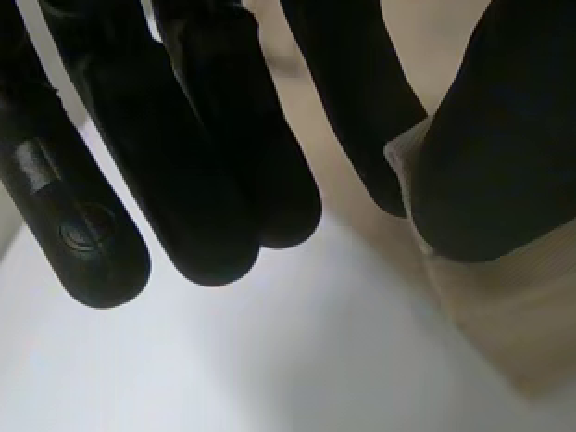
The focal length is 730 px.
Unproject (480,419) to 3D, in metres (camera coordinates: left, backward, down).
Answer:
(-0.053, -0.195, 0.056)

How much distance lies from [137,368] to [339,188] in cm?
11.7

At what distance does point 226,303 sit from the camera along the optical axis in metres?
0.30

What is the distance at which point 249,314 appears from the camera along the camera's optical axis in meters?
0.28

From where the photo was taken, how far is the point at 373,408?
0.22 metres

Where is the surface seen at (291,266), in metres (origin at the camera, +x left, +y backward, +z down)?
(-0.002, -0.283, 0.020)

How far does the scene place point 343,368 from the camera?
9.33 inches

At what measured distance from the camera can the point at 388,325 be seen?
23.6 cm

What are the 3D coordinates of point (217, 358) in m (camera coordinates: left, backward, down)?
(0.027, -0.278, 0.056)

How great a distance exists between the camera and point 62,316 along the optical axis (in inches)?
15.43

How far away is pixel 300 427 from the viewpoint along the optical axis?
0.23m

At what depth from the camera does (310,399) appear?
23.7 centimetres

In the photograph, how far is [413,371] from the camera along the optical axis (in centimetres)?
21.9

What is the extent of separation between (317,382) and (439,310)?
4.8cm
